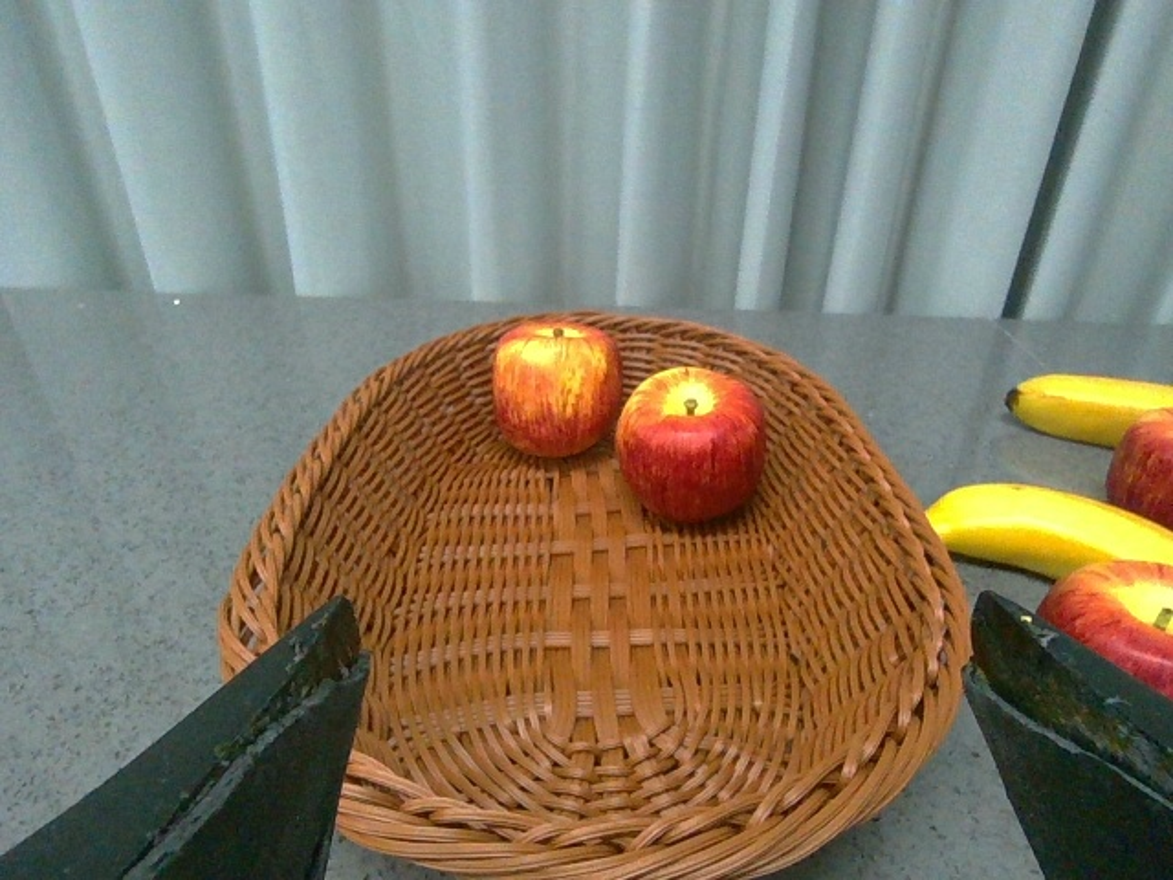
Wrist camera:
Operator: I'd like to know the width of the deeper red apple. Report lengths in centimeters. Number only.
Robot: 6.9
